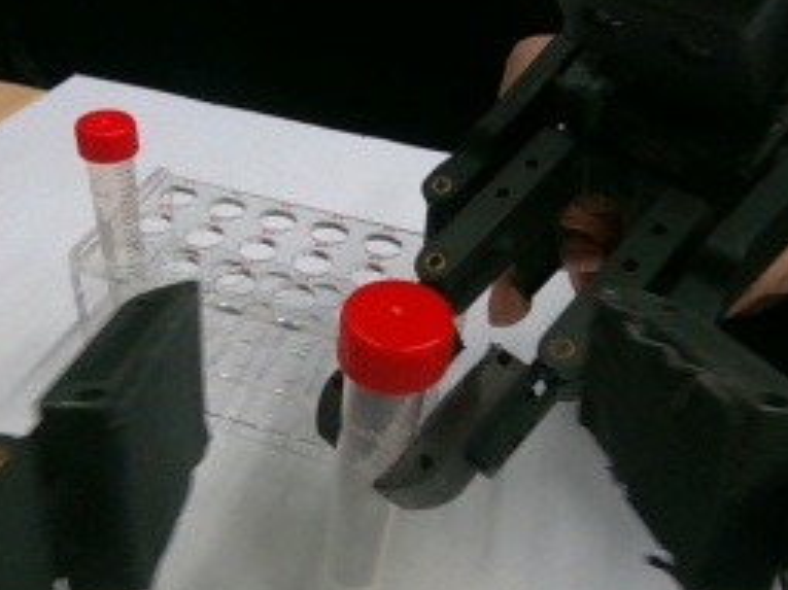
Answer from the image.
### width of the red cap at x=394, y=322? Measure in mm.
20 mm

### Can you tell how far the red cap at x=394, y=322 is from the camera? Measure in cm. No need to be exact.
12 cm

